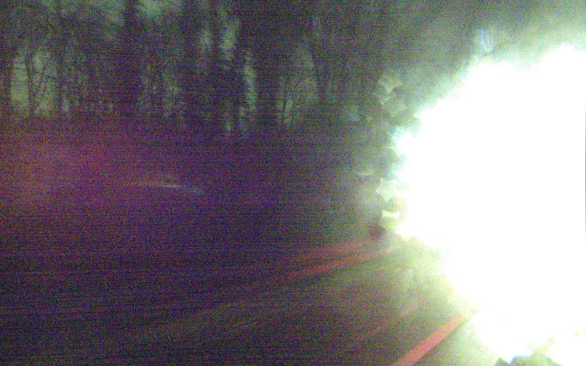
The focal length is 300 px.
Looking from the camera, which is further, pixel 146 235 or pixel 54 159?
pixel 146 235

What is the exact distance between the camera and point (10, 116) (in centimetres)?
443

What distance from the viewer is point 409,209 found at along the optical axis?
11618mm

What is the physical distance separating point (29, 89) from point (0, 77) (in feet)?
4.01

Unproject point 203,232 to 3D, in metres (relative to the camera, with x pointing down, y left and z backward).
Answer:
(1.72, 2.89, -10.28)

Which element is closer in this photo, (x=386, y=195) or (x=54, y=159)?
(x=54, y=159)

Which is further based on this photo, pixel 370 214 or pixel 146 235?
pixel 370 214

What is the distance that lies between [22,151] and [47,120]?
0.57 metres

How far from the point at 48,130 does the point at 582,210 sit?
20317 millimetres

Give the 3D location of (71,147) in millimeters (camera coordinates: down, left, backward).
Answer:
(-492, 3509, -4881)

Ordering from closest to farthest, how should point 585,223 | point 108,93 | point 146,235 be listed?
1. point 108,93
2. point 146,235
3. point 585,223

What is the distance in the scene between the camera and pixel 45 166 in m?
4.62

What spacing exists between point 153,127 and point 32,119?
1925mm

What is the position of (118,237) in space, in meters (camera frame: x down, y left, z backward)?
(1.62, 4.90, -8.73)

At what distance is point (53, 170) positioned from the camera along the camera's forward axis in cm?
506

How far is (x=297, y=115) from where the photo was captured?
1139 cm

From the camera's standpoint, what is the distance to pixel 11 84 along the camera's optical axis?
665 cm

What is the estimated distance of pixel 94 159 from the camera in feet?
16.4

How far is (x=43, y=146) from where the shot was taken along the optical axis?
4.85 m

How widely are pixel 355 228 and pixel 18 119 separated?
9203mm

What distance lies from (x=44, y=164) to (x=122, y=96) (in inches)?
69.5

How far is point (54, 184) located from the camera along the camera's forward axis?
471 cm

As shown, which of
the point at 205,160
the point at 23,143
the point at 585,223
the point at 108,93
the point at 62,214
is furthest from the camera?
the point at 585,223
